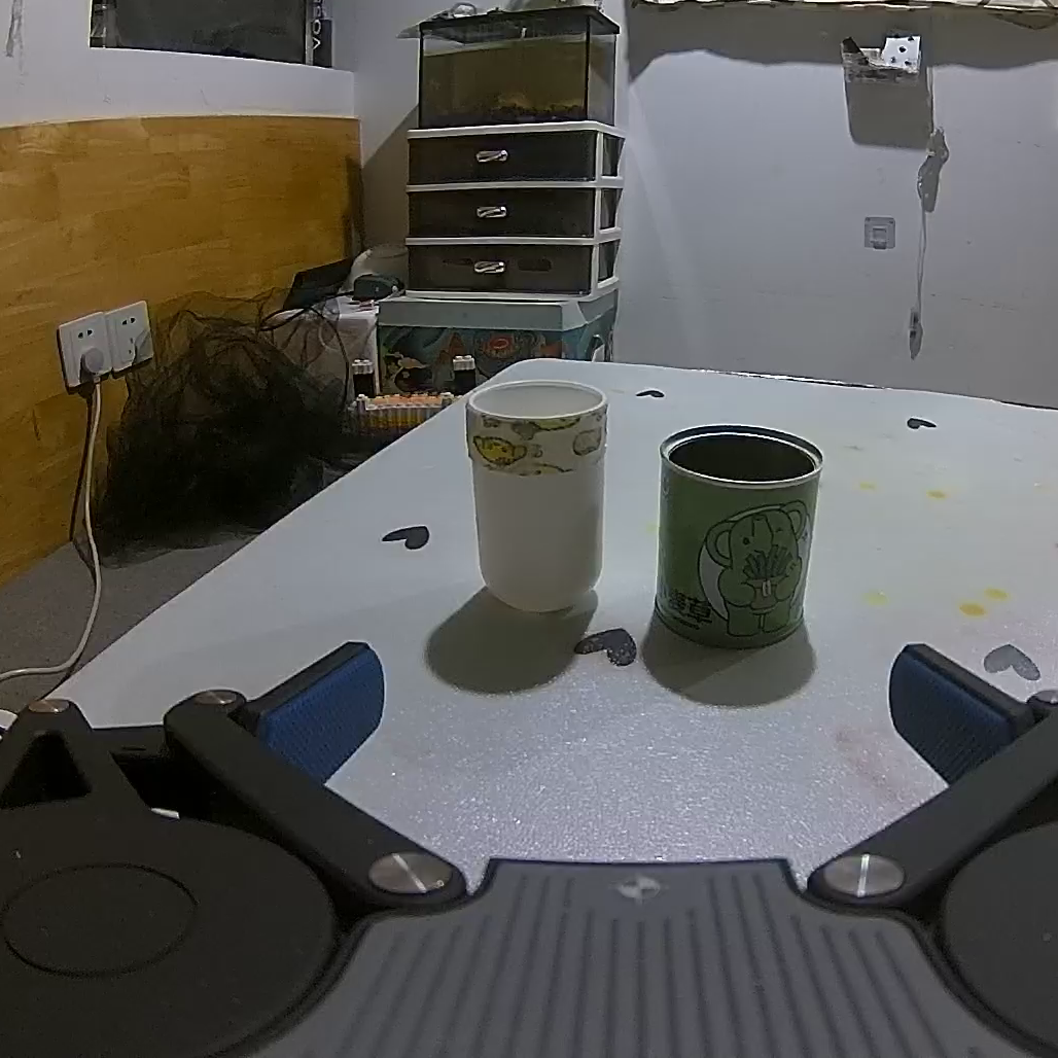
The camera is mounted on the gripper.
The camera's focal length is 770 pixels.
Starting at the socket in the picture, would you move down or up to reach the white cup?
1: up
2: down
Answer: 2: down
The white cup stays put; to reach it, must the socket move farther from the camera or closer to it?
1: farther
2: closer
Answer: 2: closer
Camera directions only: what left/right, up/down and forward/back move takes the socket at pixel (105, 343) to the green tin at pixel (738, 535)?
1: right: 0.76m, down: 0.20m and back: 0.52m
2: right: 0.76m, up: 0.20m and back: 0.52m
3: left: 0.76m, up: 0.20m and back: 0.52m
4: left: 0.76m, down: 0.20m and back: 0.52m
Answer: 1: right: 0.76m, down: 0.20m and back: 0.52m
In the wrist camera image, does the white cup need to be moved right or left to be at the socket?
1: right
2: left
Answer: 2: left
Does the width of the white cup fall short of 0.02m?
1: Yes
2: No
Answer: 2: No
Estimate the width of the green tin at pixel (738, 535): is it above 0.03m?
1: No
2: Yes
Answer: 2: Yes
